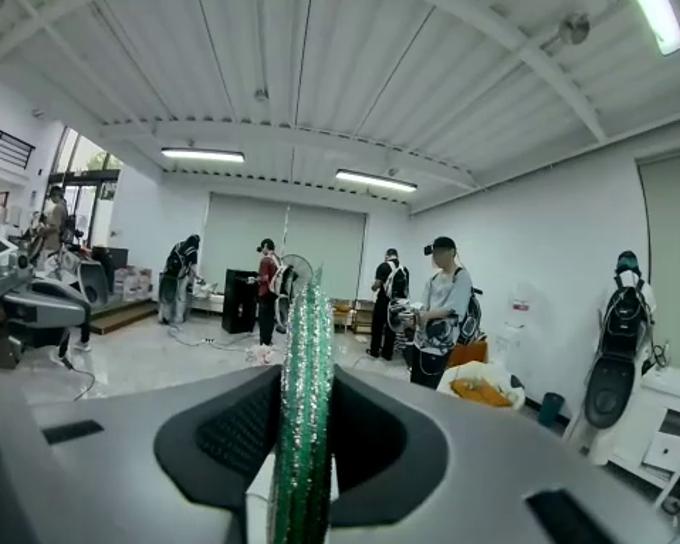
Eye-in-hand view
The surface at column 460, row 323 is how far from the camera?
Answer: 152.7 centimetres, roughly.
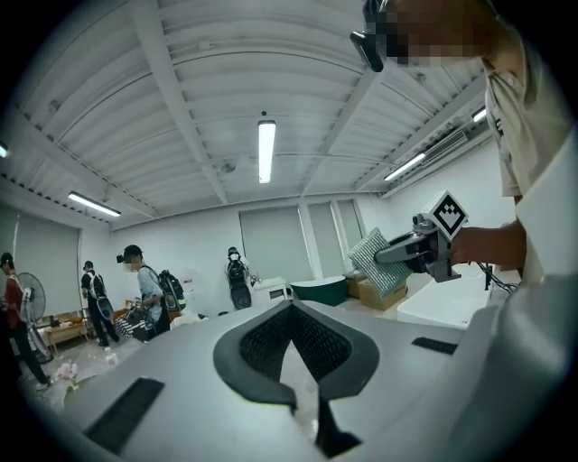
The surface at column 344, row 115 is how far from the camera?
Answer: 138.7 centimetres, roughly.
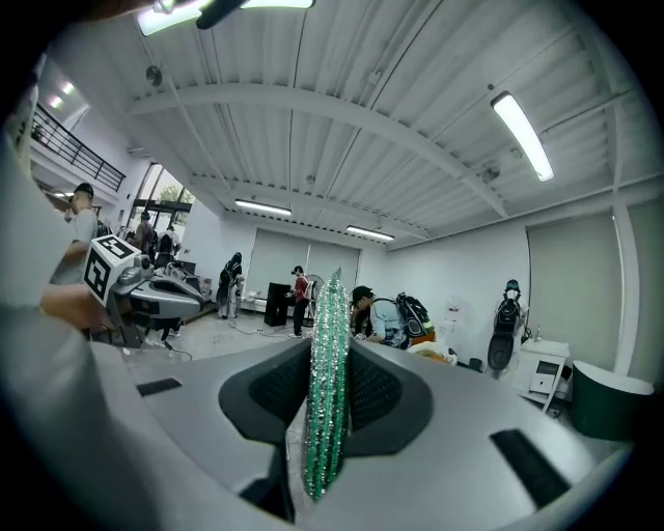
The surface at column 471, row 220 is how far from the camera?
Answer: 242.9 centimetres, roughly.
